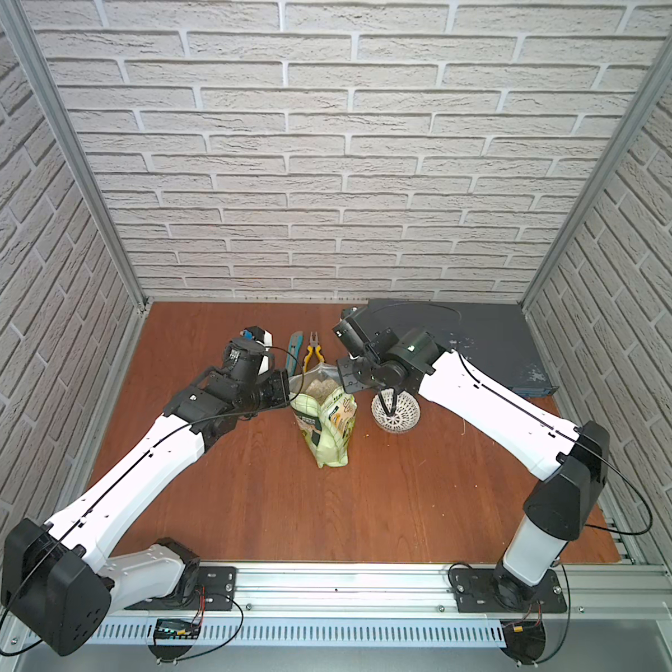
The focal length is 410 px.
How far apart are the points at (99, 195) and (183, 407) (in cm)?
71.8
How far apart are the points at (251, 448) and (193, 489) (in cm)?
15.0
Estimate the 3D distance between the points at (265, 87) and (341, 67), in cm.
15.4
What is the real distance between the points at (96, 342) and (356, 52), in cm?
88.5
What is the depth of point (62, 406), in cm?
89.7
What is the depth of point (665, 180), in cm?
78.4
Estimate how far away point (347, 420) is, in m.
0.862
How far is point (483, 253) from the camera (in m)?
1.145
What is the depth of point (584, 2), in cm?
71.0
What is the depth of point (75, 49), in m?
0.769
